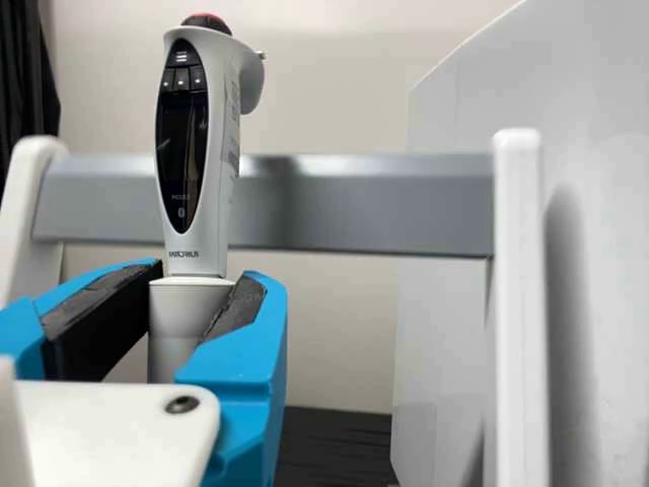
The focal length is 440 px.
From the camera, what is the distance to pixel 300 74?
0.875 metres

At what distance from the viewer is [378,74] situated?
849 mm

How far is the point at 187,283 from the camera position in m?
0.124

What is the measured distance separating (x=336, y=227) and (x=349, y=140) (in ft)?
2.205

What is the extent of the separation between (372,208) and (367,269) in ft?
2.113

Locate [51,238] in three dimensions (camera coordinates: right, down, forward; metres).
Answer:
(-0.151, -0.003, 0.248)

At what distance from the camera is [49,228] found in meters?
0.248

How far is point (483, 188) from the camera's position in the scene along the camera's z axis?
208 mm

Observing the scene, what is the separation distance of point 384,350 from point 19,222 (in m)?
0.709

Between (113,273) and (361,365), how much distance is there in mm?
791

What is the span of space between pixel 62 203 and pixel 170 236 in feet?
0.504

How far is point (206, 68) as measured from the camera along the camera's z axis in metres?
0.132

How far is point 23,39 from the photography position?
3.023 ft

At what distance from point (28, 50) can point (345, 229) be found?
1.020 m

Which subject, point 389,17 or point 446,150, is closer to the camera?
point 446,150

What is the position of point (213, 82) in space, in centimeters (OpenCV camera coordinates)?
(-3.3, -4.8, 13.3)

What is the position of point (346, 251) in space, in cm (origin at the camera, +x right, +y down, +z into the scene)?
(1.1, 0.3, 21.8)

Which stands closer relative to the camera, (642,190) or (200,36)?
(200,36)

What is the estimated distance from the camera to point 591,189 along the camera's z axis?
0.206m

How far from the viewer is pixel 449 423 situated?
1.134ft

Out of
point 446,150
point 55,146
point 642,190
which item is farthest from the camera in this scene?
point 446,150

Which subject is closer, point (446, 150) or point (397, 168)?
point (397, 168)

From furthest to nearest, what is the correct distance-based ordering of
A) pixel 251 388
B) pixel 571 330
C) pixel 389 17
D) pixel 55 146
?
pixel 389 17, pixel 55 146, pixel 571 330, pixel 251 388
